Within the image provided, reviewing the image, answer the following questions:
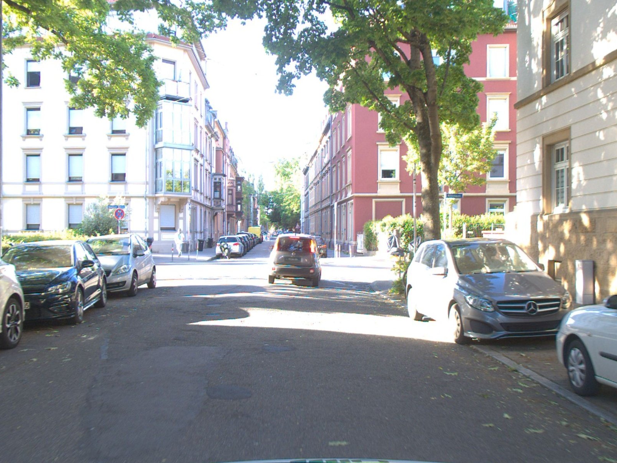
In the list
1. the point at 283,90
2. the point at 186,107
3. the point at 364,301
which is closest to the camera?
the point at 364,301

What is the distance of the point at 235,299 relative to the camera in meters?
14.6

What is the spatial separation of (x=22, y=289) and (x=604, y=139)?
1177cm

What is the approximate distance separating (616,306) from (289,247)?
13.8 meters

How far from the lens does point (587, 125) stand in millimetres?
14179

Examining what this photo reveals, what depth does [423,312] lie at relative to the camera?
12245 millimetres

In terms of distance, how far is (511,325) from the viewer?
909 cm

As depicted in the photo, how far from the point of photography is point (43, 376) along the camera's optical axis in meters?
6.81

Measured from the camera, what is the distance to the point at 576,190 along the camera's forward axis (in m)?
14.8

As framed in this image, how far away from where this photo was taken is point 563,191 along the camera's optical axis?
16.0 m

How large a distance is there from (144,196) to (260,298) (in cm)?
3135

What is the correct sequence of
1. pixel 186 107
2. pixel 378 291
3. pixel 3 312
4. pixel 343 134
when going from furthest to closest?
1. pixel 343 134
2. pixel 186 107
3. pixel 378 291
4. pixel 3 312

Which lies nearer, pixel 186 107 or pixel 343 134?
pixel 186 107

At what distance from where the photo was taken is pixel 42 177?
45.0 meters

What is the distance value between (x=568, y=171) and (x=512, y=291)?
7.52 m

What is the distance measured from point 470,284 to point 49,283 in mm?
6844

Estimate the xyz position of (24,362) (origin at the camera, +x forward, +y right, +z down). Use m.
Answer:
(7.72, -3.52, 1.54)

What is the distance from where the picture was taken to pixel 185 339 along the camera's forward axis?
898 cm

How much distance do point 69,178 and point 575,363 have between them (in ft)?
142

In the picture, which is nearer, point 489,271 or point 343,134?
point 489,271

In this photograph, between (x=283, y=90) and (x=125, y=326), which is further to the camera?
(x=283, y=90)

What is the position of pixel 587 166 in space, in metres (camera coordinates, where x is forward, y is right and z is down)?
(14.25, 6.37, -1.40)

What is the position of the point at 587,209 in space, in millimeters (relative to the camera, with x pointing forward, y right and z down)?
(14258, 6373, -488)
